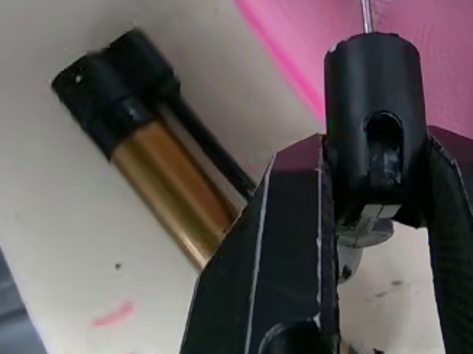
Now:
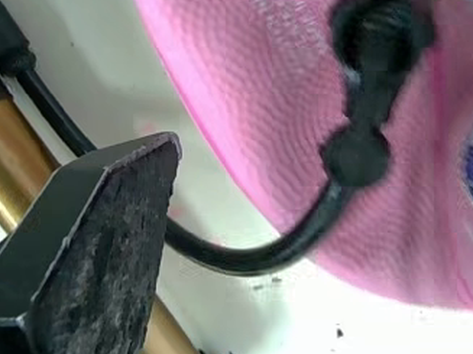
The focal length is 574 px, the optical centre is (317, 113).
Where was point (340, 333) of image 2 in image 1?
hidden
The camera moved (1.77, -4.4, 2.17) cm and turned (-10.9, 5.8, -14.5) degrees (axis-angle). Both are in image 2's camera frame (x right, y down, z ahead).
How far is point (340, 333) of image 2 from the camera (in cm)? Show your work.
Same point in image 1: hidden, so can't triangulate
Depth: about 24.1 cm
